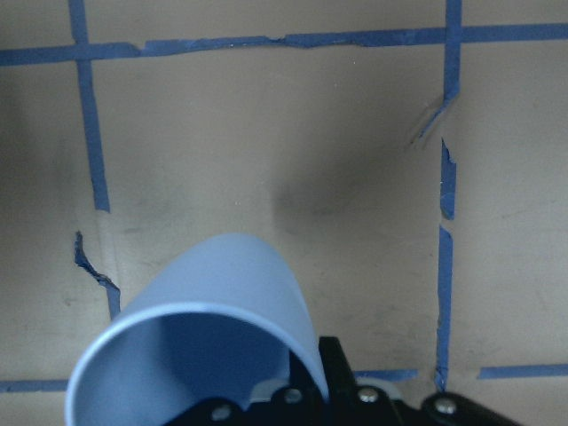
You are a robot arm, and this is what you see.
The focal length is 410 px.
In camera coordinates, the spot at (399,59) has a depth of 26.0 centimetres.
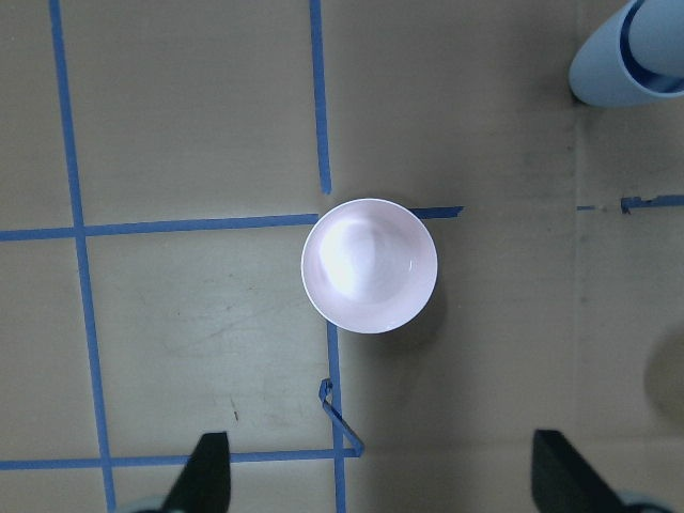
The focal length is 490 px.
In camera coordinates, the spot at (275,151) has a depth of 46.4 centimetres.
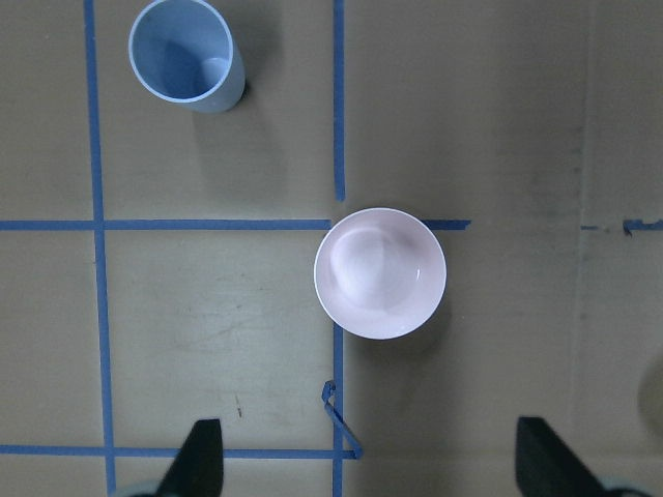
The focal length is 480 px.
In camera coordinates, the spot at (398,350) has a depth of 48.6 centimetres.
